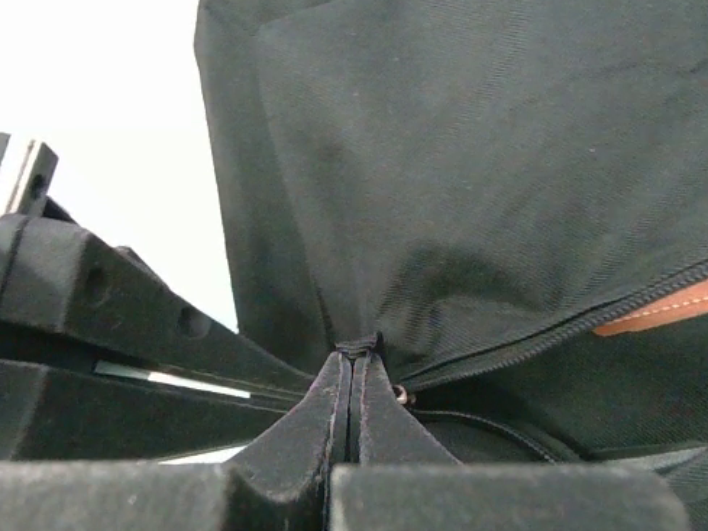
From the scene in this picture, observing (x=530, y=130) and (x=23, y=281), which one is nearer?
(x=23, y=281)

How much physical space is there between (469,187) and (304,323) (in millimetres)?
77

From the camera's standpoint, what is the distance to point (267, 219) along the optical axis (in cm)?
22.2

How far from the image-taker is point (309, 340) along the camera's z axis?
20.9 cm

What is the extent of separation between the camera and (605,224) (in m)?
0.17

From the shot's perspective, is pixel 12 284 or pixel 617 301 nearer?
pixel 12 284

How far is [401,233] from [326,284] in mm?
36

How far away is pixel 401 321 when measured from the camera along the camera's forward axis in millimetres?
187

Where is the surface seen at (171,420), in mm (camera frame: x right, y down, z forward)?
(-45, 38, 141)

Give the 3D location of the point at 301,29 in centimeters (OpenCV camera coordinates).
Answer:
(-2.0, -9.2, 22.8)

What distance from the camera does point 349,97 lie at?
0.691 feet

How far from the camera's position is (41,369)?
0.11m

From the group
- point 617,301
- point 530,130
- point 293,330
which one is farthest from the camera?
point 293,330

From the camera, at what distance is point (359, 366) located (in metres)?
0.13

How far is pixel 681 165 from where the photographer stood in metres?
0.17

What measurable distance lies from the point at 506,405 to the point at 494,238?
54 millimetres

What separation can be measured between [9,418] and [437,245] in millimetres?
124
